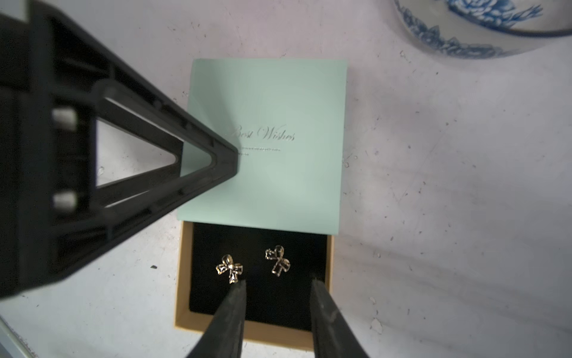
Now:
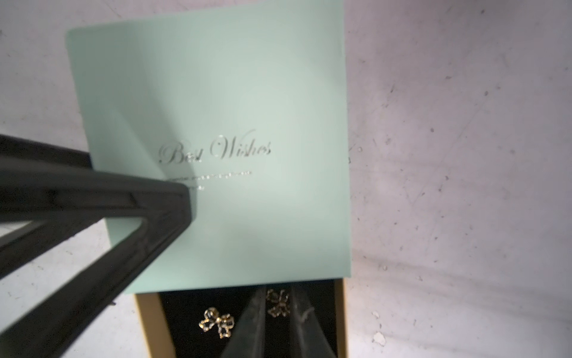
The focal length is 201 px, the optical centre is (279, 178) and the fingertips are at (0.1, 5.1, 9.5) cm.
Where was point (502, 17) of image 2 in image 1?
[451, 76]
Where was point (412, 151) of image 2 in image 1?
[395, 161]
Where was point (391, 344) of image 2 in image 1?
[387, 333]
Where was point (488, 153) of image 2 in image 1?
[455, 166]
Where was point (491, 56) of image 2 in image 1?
[447, 100]
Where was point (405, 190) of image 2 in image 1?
[392, 190]
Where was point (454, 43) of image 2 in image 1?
[420, 91]
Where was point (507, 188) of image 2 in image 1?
[474, 195]
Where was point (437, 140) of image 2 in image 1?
[413, 155]
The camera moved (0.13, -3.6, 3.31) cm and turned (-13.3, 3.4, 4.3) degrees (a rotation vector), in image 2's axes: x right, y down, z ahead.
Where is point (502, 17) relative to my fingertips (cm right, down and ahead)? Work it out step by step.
Match in image 1: (451, 76)
Lens distortion: small
Without the rotation = (451, 76) rotated by (13.3, -3.4, -4.3) degrees = (447, 1)
Parallax in x = 447 - 502 = -55 px
Pixels from centre = 447 - 279 = 168 px
Depth = (focal length * move right - pixels from centre * move ahead) / parallax = (201 * 0.13 - 168 * 3.31) / (-55) = (26.13 - 556.08) / (-55) = -529.95 / (-55) = 9.6 cm
Right of the camera ≈ 10.7 cm
Down from the camera ≈ -7.2 cm
From the fingertips = (right, down, depth) - fingertips = (10.7, -7.2, 9.6) - (0.1, 5.1, 9.5) = (10.6, -12.3, 0.1) cm
Between the fingers? no
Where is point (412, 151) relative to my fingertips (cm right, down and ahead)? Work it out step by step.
Match in image 1: (395, 161)
Lens distortion: small
Without the rotation = (395, 161) rotated by (13.3, -3.4, -4.3) degrees = (382, 105)
Parallax in y = 105 - 151 = -46 px
Pixels from centre = 105 - 178 = -73 px
Depth = (focal length * move down - pixels from centre * move ahead) / parallax = (201 * (-3.6) - (-73) * 3.31) / (-46) = (-723.6 - (-241.63)) / (-46) = -481.97 / (-46) = 10.5 cm
Right of the camera = (x - centre x) * depth / focal length = (412 - 279) * 10.5 / 201 = 6.9 cm
Down from the camera = (y - centre y) * depth / focal length = (151 - 178) * 10.5 / 201 = -1.4 cm
From the fingertips = (right, down, depth) - fingertips = (6.9, -1.4, 10.5) - (0.1, 5.1, 9.5) = (6.8, -6.5, 1.0) cm
Between the fingers? no
